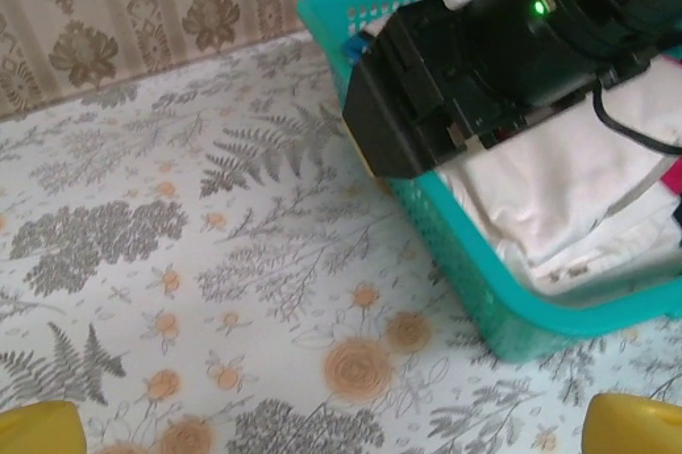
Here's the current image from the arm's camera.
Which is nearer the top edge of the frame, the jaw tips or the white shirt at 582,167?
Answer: the white shirt at 582,167
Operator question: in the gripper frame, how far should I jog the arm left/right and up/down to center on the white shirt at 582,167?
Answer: 6.1 inches right; 1.1 inches down
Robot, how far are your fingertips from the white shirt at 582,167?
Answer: 11.0 inches
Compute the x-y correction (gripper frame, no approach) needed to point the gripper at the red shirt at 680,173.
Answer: 9.2 inches right; 1.5 inches down
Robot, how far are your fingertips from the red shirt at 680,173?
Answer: 13.5 inches
